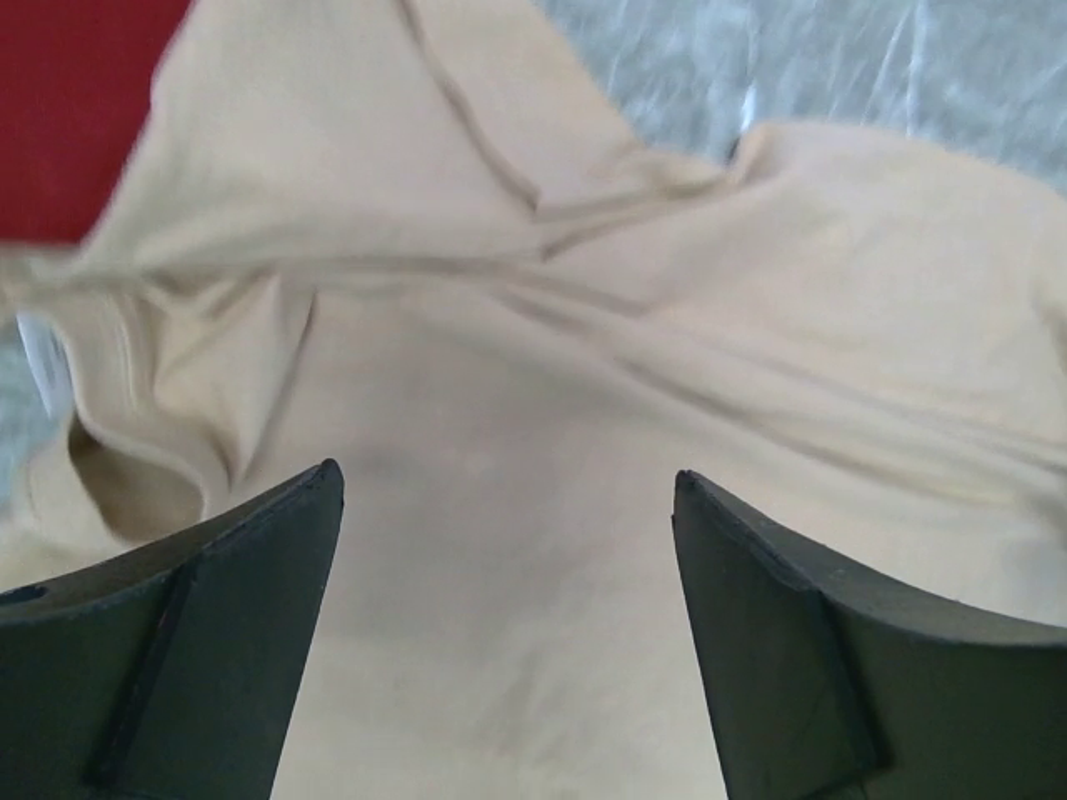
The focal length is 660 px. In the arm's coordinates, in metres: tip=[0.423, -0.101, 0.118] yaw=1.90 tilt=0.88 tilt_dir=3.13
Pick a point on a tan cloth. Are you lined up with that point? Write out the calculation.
Tan cloth: at (387, 249)
Going straight down, the gripper lands at: (412, 431)
Offset right in the image ≈ -0.010 m
Offset up in the image ≈ 0.068 m
Image right, in the arm's axes = (cos(yaw), sin(yaw)) = (cos(1.90), sin(1.90)) = (-0.323, 0.946)
Image up, in the arm's axes = (-sin(yaw), cos(yaw)) = (-0.946, -0.323)
Move = offset right × image right + offset up × image up = -0.010 × (-0.323, 0.946) + 0.068 × (-0.946, -0.323) = (-0.061, -0.031) m
Goal = tip + move = (0.423, -0.101) + (-0.061, -0.031) = (0.362, -0.132) m
Length of the move = √((-0.061)² + (-0.031)²) = 0.068 m
Lined up (within 0.02 m)? 0.068 ≥ 0.02, so no
